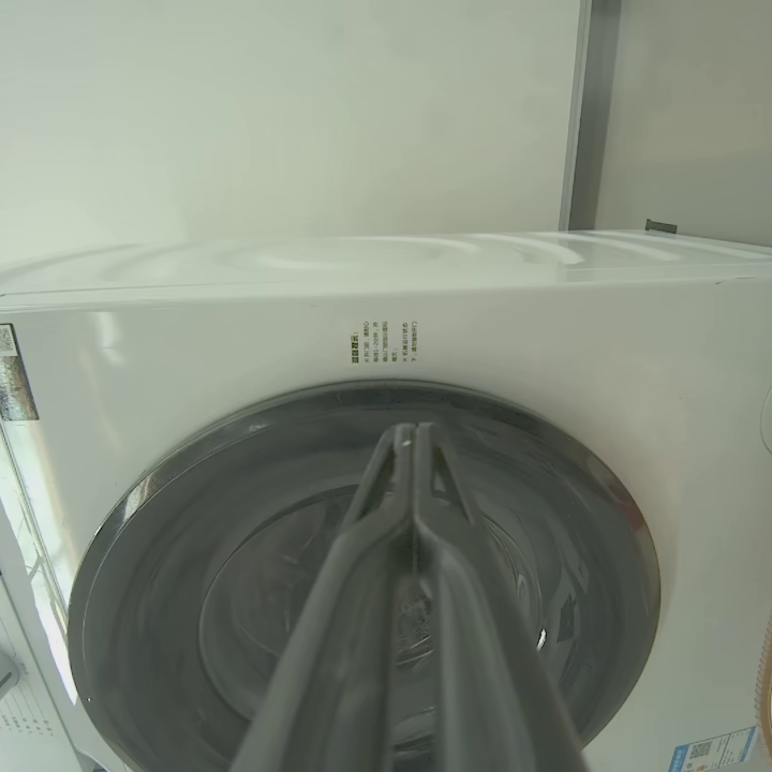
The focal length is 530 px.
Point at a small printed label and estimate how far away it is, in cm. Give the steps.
Position in the image: (382, 341)
Edges: (350, 342), (418, 342)
Apparent size = 418 - 350 = 68 px
Physical size ≈ 5.1 cm
Distance = focal length · physical size / apparent size = 530 · 5.1 / 68 = 39.8 cm
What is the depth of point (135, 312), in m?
0.365
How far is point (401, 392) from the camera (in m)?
0.383
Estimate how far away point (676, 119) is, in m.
0.811
